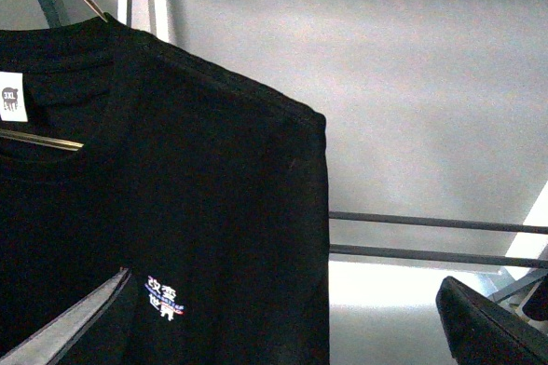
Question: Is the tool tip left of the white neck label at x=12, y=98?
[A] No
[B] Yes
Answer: [A] No

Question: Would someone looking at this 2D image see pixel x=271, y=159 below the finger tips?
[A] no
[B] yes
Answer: [A] no

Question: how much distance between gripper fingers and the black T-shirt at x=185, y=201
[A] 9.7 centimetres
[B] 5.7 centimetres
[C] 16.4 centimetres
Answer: [C] 16.4 centimetres

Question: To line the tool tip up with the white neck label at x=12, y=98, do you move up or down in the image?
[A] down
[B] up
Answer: [B] up

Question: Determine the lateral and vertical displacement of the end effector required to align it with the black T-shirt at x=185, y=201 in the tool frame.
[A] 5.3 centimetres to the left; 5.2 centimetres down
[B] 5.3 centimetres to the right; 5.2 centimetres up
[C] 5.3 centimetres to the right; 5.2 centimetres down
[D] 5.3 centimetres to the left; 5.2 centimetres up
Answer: [A] 5.3 centimetres to the left; 5.2 centimetres down

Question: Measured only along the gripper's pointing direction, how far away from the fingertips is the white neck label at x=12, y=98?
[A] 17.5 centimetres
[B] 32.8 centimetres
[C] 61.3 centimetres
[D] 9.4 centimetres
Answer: [A] 17.5 centimetres

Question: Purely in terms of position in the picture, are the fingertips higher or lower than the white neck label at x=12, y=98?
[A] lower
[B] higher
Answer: [A] lower

